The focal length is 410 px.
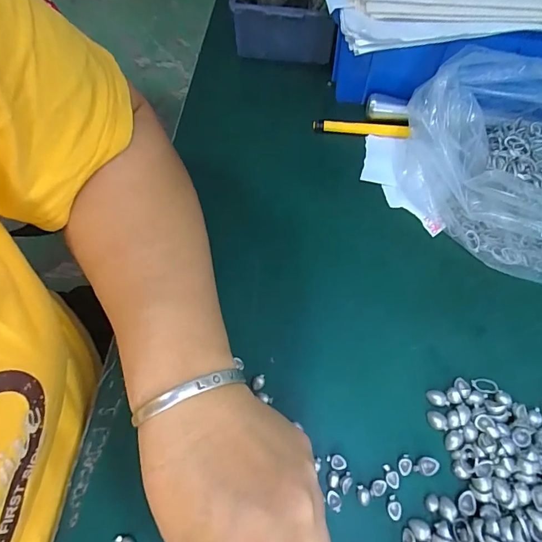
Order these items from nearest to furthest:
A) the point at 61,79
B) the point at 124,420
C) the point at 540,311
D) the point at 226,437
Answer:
the point at 226,437 < the point at 61,79 < the point at 124,420 < the point at 540,311

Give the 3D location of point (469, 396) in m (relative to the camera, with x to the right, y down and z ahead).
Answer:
(0.127, 0.080, 0.254)

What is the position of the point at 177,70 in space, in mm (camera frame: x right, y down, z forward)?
(-372, -803, 1657)

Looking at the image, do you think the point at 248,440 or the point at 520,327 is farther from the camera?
the point at 520,327

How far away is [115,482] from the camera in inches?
9.52

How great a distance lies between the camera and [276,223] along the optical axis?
33.0 cm

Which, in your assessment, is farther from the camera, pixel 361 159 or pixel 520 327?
pixel 361 159

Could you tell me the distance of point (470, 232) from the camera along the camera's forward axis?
30.3 centimetres

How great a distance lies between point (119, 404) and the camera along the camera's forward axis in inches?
10.23

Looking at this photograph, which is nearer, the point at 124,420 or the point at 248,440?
the point at 248,440

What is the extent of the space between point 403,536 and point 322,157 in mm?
274

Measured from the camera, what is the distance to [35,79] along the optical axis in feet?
0.63

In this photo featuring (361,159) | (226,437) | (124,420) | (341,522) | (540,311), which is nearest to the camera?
(226,437)

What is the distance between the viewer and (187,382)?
0.631 ft

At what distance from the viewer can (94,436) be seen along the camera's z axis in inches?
9.91

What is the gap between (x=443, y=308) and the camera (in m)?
0.29

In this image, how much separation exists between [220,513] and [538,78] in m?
0.35

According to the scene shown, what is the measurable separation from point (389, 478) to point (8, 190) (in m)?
0.26

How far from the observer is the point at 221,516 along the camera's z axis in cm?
16.5

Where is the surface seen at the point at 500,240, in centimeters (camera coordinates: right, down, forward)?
(17.4, -2.3, 29.8)

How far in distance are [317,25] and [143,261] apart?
270mm

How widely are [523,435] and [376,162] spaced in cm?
22.5

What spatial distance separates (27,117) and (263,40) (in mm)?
262
